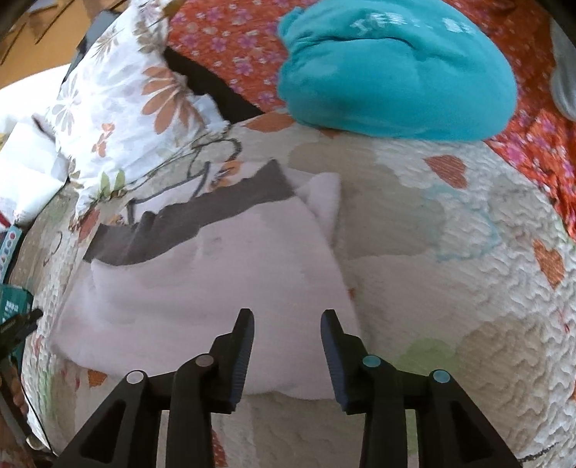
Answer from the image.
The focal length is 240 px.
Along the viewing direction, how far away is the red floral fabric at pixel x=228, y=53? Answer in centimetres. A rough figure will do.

35 centimetres

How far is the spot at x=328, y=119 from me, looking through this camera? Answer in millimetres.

287 millimetres

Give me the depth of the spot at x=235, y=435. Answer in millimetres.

129 millimetres

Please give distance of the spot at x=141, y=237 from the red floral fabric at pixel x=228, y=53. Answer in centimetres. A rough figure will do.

37 centimetres

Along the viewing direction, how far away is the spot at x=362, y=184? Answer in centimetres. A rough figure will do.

25 centimetres

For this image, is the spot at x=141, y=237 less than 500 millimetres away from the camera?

Yes

